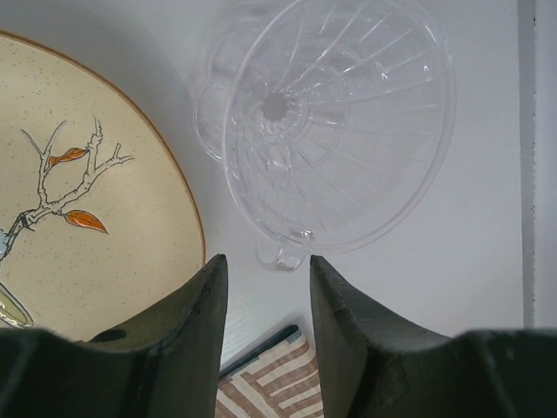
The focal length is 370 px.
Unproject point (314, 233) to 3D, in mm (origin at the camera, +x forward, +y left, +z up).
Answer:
(265, -26, -17)

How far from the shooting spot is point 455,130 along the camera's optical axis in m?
0.28

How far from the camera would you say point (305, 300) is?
285 millimetres

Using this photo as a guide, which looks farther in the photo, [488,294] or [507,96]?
[488,294]

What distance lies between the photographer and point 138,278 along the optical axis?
0.21 m

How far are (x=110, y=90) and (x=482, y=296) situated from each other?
388 millimetres

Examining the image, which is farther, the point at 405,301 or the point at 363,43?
the point at 405,301

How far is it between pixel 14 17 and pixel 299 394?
1.056 feet

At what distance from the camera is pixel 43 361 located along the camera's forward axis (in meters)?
0.04

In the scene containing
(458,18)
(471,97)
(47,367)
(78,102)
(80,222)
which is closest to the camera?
(47,367)

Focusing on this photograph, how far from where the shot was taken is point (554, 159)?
32.6 cm

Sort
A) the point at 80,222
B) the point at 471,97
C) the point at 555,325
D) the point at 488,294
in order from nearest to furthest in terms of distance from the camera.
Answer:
1. the point at 80,222
2. the point at 471,97
3. the point at 488,294
4. the point at 555,325

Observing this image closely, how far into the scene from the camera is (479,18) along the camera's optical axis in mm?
256

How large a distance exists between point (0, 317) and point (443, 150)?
303 millimetres

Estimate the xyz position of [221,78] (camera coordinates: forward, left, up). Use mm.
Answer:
(200, 30, 70)

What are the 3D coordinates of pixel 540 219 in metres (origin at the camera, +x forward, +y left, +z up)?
(0.365, -0.256, -0.010)

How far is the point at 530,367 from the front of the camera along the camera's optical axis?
1.27 inches

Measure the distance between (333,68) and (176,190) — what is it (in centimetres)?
11.8

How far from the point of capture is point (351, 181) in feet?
0.86

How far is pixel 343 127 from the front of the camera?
243mm

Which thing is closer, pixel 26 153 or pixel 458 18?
pixel 26 153

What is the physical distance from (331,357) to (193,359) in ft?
0.11

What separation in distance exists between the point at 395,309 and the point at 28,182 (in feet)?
0.96
